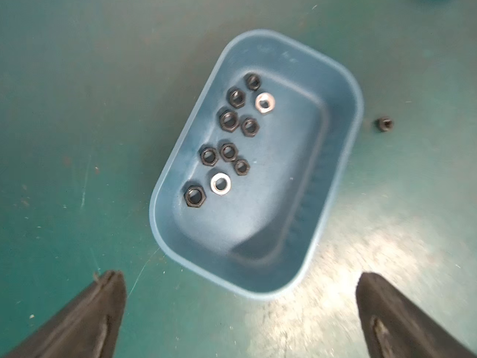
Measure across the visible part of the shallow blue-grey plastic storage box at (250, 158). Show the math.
True size ≈ 16.4 cm
Opposite edges: (184, 127), (333, 199)
Apparent size = √((333 - 184)² + (199 - 127)²) = 165 px
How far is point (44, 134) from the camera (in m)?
0.300
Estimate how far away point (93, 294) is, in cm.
8.1
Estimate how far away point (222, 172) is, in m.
0.306
